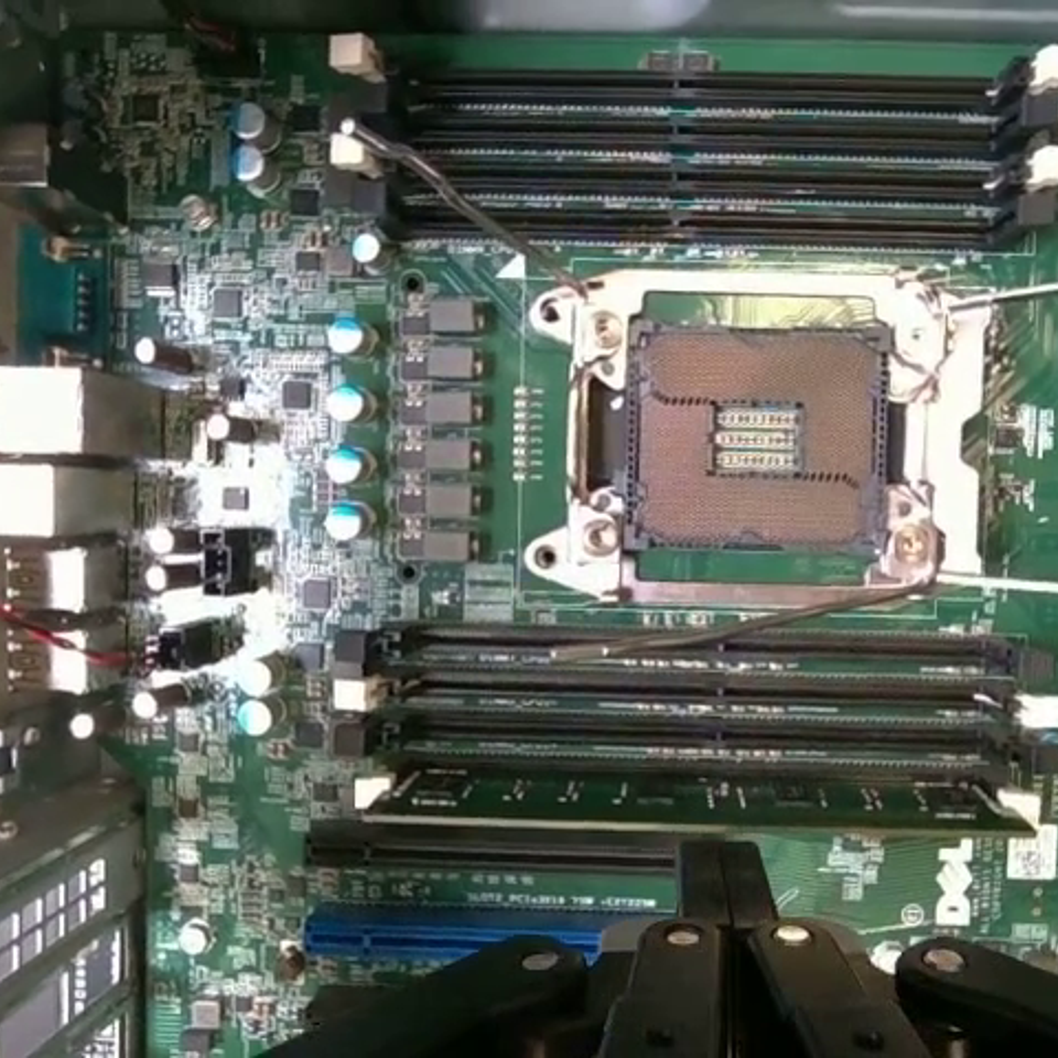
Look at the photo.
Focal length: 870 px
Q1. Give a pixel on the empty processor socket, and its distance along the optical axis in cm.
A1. x=752, y=430, 19.9 cm

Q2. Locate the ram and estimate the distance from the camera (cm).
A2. x=611, y=790, 18.9 cm

